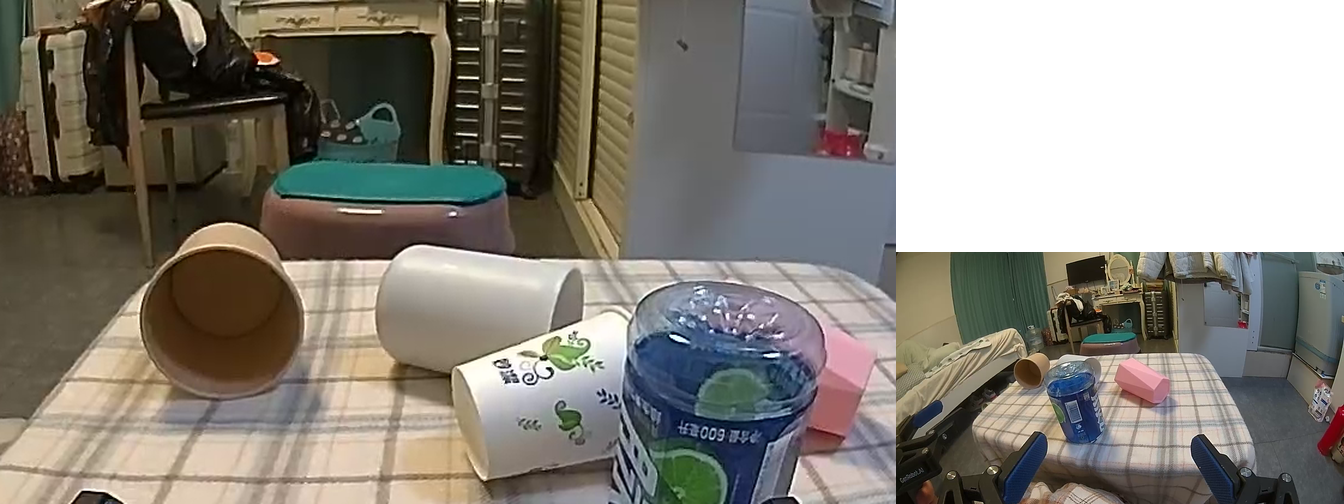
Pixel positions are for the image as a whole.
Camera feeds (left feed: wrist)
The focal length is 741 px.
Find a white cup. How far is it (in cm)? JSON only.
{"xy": [476, 305], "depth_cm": 38.4}
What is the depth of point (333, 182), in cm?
98.4
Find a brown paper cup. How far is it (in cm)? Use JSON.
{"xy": [220, 311], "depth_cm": 43.9}
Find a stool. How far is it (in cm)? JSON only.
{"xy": [387, 202], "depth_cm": 90.9}
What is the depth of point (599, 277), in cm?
55.1
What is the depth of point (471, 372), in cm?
31.8
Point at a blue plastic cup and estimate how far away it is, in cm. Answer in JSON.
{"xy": [711, 449], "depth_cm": 22.3}
